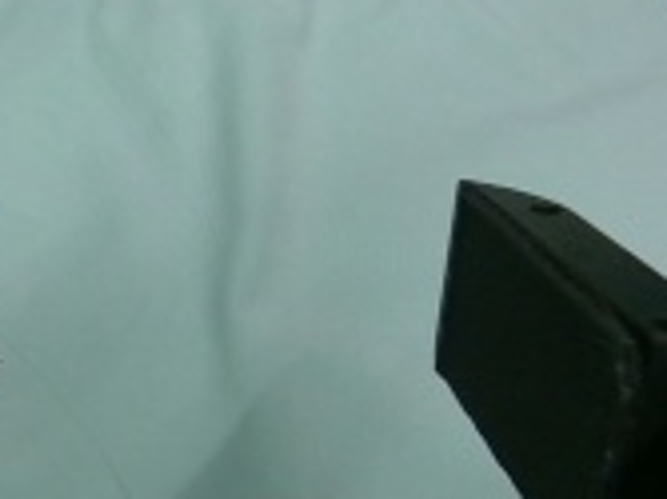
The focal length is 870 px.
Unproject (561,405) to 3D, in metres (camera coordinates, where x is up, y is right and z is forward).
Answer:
(-0.015, 0.021, 0.088)

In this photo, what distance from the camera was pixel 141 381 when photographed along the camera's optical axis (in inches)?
5.93

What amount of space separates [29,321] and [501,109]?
11.2 cm

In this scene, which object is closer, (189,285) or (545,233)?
(545,233)

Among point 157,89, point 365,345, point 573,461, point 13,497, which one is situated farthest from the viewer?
point 157,89

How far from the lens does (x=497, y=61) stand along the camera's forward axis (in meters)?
0.21

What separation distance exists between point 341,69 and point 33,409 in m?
0.10

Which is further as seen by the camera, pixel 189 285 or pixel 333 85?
pixel 333 85

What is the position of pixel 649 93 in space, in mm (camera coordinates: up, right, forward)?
(35, 68, 210)

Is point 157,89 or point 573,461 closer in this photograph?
point 573,461

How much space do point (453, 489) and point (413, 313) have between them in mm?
33

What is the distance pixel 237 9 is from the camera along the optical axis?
207 mm

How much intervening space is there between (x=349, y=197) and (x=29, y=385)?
0.243 feet

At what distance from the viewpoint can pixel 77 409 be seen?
145 mm

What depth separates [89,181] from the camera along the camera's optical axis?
6.78 inches

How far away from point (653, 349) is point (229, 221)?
0.349 feet

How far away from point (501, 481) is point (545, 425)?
66 mm

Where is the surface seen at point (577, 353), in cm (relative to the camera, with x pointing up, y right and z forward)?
(-1.0, 2.2, 8.6)

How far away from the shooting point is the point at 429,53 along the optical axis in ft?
0.68

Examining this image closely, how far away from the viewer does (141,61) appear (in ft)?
0.63

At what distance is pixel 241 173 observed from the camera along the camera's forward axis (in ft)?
0.59

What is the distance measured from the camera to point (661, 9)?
8.92 inches

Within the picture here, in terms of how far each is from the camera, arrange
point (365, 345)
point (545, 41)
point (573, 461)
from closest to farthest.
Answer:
point (573, 461) < point (365, 345) < point (545, 41)
